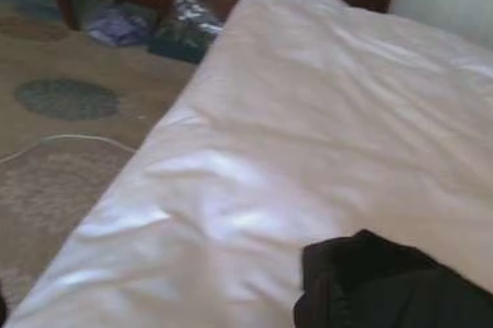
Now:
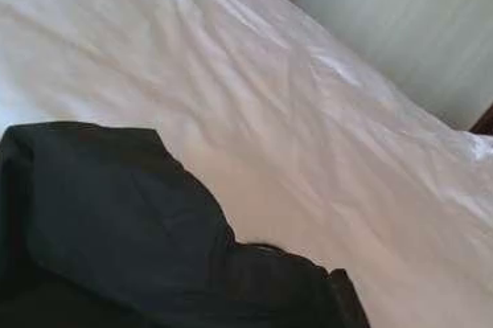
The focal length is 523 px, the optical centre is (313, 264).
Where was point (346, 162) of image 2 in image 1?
out of view
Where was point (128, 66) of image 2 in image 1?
[354, 142]
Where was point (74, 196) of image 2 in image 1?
[455, 282]
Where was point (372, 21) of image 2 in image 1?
[475, 4]
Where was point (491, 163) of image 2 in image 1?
out of view
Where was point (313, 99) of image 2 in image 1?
[487, 113]
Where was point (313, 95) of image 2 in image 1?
[485, 109]
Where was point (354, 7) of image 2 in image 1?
out of view
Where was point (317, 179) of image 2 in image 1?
out of view
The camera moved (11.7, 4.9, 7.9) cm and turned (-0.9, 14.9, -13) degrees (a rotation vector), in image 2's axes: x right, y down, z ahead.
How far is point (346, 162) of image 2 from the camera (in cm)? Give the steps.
Match in image 1: out of view, so can't triangulate
Estimated depth: about 75.8 cm
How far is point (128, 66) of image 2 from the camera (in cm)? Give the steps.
Match in image 1: (354, 142)
Lens distortion: small
Without the rotation = (354, 142) rotated by (0.9, -14.9, 13) degrees = (246, 129)
Parallax in x = 246 - 128 = 118 px
Pixels from centre = 246 - 313 = -67 px
Depth = (focal length * move right - pixels from centre * move ahead) / parallax = (523 * 11.7 - (-67) * 7.9) / 118 = (6119.1 - (-529.3)) / 118 = 6648.4 / 118 = 56.3 cm
